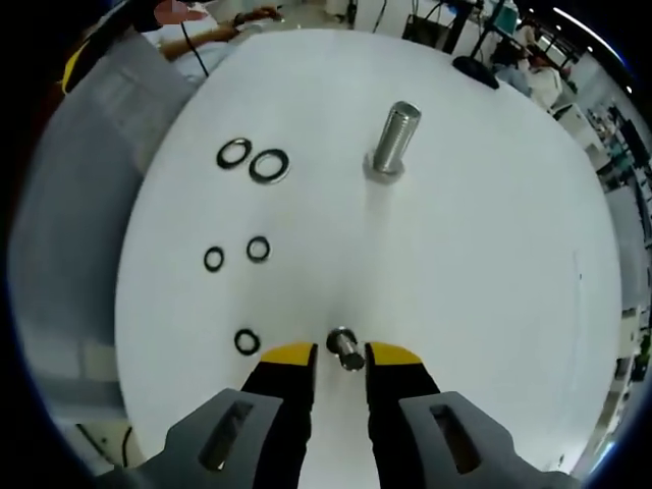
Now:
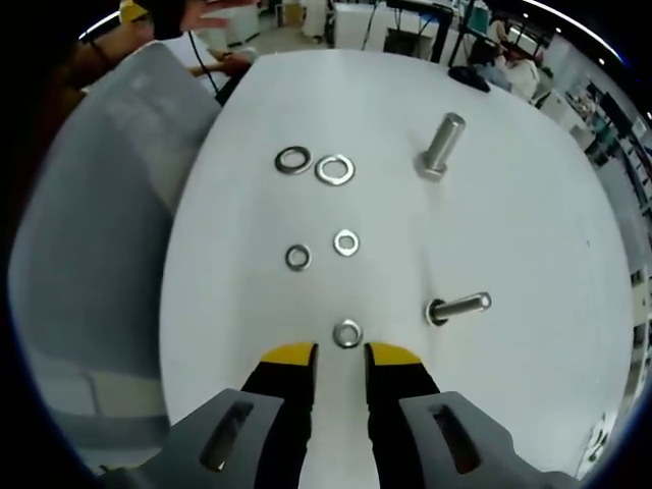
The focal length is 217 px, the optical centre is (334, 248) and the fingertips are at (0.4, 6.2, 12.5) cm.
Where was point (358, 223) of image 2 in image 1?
[287, 225]
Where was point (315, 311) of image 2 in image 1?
[246, 310]
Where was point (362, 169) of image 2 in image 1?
[300, 166]
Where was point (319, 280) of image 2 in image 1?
[248, 279]
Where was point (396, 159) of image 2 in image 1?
[344, 156]
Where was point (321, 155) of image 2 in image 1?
[261, 150]
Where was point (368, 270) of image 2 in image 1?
[291, 273]
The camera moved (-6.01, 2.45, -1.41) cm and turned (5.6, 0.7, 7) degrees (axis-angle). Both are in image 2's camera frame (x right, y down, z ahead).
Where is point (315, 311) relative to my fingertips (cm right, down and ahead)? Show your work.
Match in image 1: (246, 310)
Lens distortion: too large to triangulate
Depth by eye: about 13.5 cm
Right of the camera = (x - centre x) * depth / focal length = (315 - 334) * 13.5 / 217 = -1.2 cm
Down from the camera = (y - centre y) * depth / focal length = (311 - 248) * 13.5 / 217 = 3.9 cm
From the fingertips = (right, down, depth) - fingertips = (-1.2, 3.9, 13.5) - (0.4, 6.2, 12.5) = (-1.6, -2.3, 1.0) cm
Between the fingers? no
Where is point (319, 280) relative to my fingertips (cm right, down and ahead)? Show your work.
Match in image 1: (248, 279)
Lens distortion: too large to triangulate
Depth by eye: about 14.3 cm
Right of the camera = (x - centre x) * depth / focal length = (319 - 334) * 14.3 / 217 = -1.0 cm
Down from the camera = (y - centre y) * depth / focal length = (280 - 248) * 14.3 / 217 = 2.1 cm
From the fingertips = (right, down, depth) - fingertips = (-1.0, 2.1, 14.3) - (0.4, 6.2, 12.5) = (-1.4, -4.1, 1.8) cm
Between the fingers? no
